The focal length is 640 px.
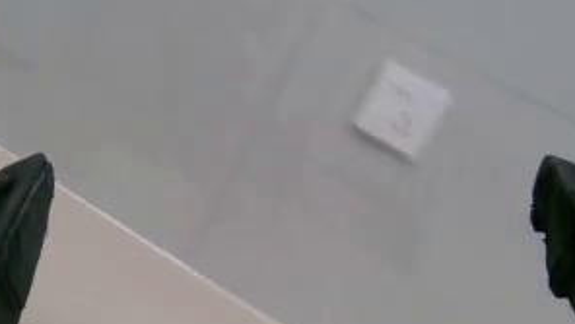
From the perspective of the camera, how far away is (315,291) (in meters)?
0.803

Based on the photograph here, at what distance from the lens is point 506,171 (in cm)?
71.9

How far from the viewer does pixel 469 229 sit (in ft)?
2.431

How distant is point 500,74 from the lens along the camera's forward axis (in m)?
0.702

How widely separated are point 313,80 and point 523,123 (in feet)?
0.774

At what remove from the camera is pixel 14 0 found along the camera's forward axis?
85.1cm

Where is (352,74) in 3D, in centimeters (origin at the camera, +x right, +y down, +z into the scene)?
(7.2, -9.9, 74.3)

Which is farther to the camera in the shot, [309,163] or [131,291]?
[309,163]

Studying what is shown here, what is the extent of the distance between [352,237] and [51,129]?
437 millimetres

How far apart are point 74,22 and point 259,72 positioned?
0.862 feet

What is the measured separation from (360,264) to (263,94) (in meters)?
0.240

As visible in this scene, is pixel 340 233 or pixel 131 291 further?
pixel 340 233

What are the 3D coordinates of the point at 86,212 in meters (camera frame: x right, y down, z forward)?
(-0.235, 0.059, 0.726)

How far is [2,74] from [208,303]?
1.534ft

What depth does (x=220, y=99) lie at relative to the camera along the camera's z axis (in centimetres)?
79.2

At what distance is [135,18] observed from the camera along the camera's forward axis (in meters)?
0.805

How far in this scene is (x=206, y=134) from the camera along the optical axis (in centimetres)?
80.7

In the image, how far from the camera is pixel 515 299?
29.25 inches

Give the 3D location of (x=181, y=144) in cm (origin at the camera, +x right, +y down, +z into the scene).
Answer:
(-13.9, -2.2, 81.9)

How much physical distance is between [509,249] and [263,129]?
0.318 m
